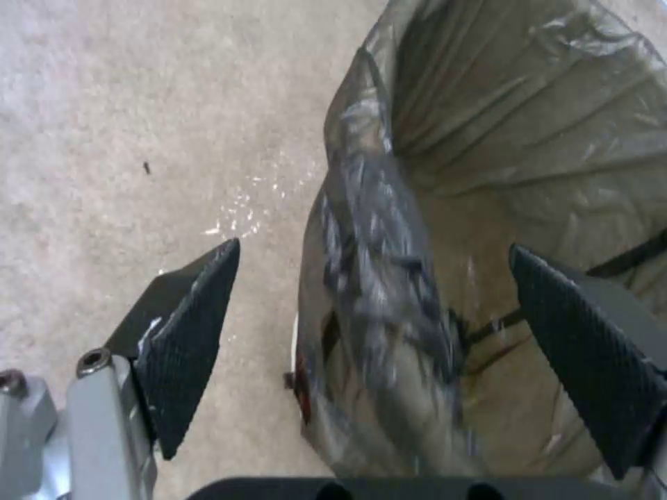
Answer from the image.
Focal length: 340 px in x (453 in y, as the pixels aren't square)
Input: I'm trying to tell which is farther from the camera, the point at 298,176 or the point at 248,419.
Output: The point at 298,176.
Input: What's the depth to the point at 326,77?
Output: 0.449 meters.
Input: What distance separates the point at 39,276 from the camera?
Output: 0.272 meters.
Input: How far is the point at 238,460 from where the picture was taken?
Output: 0.280 meters.
